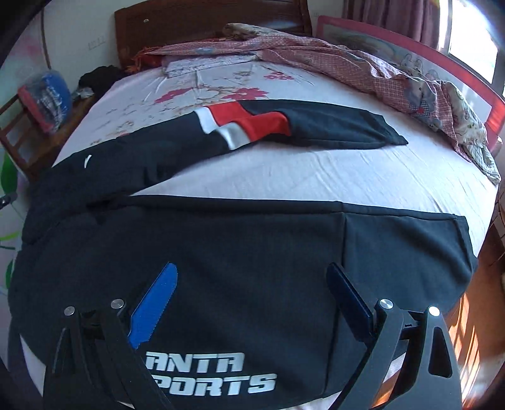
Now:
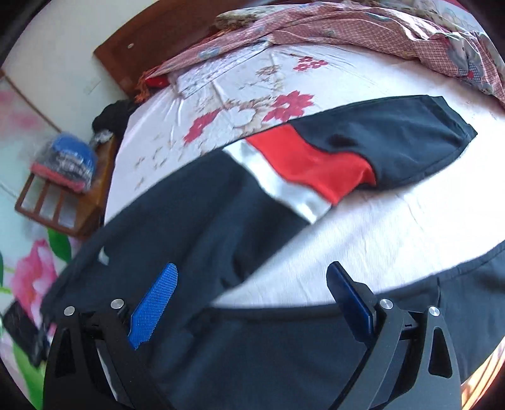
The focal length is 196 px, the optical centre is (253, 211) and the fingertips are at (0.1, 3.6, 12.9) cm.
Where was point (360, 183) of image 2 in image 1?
[276, 130]
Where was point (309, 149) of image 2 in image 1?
[245, 113]
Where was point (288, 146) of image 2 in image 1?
[232, 109]
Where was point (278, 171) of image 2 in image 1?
[217, 121]
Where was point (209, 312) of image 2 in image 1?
[120, 200]
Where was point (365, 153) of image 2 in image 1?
[287, 115]
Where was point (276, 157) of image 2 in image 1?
[220, 114]
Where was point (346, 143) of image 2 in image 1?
[275, 112]
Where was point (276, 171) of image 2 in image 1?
[215, 120]
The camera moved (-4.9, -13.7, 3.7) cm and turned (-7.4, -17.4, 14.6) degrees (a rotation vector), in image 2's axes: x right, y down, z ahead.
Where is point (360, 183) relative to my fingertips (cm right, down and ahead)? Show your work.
Match in image 1: (276, 130)
Lens distortion: significant, but it mostly cancels in the depth
With the camera's turn undone = (276, 130) rotated by (7.4, 17.4, -14.6) degrees = (315, 79)
Disparity in y = 79 - 183 = -104 px
Pixels from centre = 79 - 211 = -132 px
Depth = (focal length * move down - pixels from centre * move ahead) / disparity = (196 * (-13.7) - (-132) * 3.7) / (-104) = (-2685.2 - (-488.4)) / (-104) = -2196.8 / (-104) = 21.1 cm
Right of the camera ≈ 13.0 cm
Down from the camera ≈ -3.4 cm
Offset = (right, down, depth) - fingertips = (13.0, -3.4, 21.1) - (0.1, 3.6, 12.9) = (12.9, -7.0, 8.2) cm
If I closed now, would that point be between the fingertips? no
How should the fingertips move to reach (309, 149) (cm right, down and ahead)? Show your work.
Match in image 1: (245, 113)
Lens distortion: too large to triangulate
Depth ≈ 26.7 cm
Right of the camera ≈ 8.2 cm
Down from the camera ≈ -9.1 cm
Offset = (right, down, depth) - fingertips = (8.2, -9.1, 26.7) - (0.1, 3.6, 12.9) = (8.1, -12.7, 13.8) cm
If I closed now, would that point be between the fingertips? no
